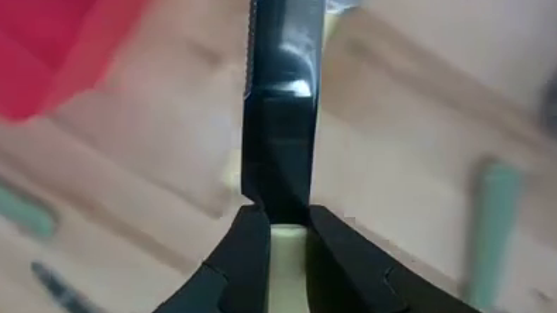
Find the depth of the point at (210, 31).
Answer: 25.4cm
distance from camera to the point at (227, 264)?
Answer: 7.4cm
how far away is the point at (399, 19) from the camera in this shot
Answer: 24.4cm
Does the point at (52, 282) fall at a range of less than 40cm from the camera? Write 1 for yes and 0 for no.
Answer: 1
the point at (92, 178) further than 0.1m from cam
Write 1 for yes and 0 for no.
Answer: 1
